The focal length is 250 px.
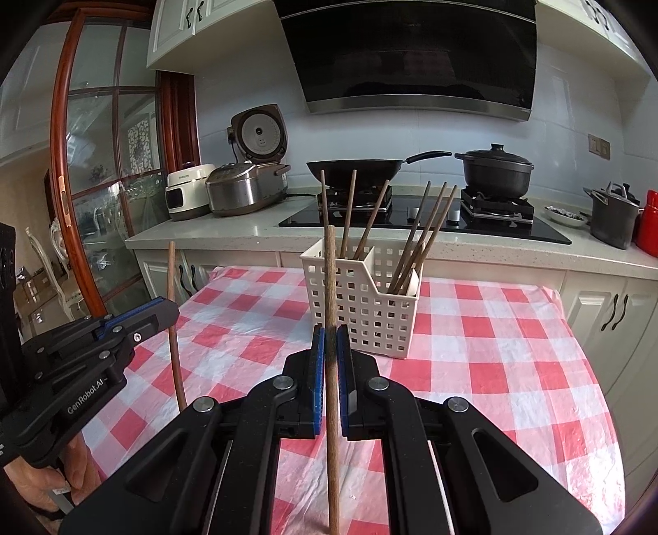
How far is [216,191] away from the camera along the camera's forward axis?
821 millimetres

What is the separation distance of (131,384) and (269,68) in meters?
1.298

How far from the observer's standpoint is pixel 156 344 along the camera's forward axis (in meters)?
0.386

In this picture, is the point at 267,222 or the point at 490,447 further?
the point at 267,222

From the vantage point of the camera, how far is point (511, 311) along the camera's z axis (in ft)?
1.280

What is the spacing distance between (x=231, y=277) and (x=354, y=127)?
787 mm

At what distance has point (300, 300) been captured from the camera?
1.638 feet

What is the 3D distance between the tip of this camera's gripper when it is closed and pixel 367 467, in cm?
17.7

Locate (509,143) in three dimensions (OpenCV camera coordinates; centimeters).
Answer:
(74.7, -53.5, 76.5)

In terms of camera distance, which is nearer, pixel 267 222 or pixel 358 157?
pixel 267 222

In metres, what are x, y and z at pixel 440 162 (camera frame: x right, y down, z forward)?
(0.454, -0.452, 0.914)

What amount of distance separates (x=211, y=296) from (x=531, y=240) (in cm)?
76.2

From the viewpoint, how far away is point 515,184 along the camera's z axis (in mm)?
541

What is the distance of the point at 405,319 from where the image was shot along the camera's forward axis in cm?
30.0

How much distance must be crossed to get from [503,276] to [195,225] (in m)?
0.978

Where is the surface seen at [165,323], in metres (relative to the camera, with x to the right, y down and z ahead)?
(-0.110, 0.034, 0.142)

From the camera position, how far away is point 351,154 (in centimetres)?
100.4

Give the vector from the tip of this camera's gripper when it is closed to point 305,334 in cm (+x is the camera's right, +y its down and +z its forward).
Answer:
(-4.2, 6.5, 27.6)

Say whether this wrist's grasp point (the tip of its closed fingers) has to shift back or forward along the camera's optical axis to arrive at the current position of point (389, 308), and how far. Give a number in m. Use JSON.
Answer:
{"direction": "forward", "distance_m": 0.172}

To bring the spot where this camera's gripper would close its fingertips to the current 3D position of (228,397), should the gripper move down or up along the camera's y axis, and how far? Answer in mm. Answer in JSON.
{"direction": "down", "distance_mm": 130}

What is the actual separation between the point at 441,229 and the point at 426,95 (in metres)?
0.581

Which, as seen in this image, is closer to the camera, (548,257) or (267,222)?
(548,257)

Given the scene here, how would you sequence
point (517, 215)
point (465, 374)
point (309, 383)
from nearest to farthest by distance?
point (309, 383), point (465, 374), point (517, 215)

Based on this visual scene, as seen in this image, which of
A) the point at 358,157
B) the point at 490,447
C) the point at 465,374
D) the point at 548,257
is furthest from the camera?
the point at 358,157

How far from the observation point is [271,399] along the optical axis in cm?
7.0

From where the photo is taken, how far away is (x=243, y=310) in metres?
0.479

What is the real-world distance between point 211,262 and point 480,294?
0.723 metres
